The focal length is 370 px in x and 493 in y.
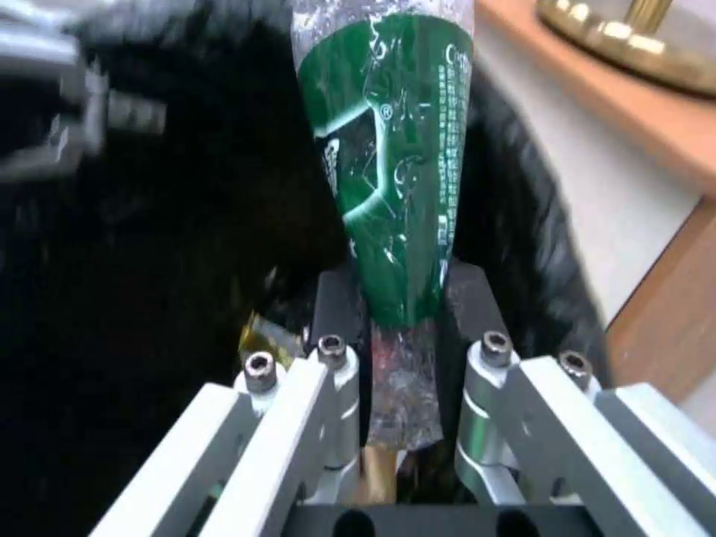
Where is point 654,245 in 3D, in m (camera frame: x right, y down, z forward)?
(0.240, -0.015, 0.291)

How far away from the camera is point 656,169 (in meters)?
0.28

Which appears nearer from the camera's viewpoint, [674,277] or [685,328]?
[674,277]

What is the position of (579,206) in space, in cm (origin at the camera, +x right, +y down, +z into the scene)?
(21.1, -4.6, 34.5)

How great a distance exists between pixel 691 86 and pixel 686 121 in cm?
8.1

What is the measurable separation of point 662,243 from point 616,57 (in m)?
0.16

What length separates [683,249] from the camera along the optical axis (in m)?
0.29

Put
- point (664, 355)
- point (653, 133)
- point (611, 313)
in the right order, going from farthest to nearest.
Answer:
1. point (664, 355)
2. point (611, 313)
3. point (653, 133)

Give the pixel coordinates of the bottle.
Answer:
(391, 171)

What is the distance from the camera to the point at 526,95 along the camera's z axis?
38.6 cm

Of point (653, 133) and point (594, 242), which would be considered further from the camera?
point (594, 242)

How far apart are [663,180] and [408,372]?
0.28 meters

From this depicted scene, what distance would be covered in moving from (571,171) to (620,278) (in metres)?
0.09

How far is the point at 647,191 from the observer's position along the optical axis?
286 millimetres

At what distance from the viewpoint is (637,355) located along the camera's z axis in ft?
1.27

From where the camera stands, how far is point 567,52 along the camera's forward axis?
0.36 metres

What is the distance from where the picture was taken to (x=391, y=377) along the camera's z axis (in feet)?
0.36

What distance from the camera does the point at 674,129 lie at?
0.28 m
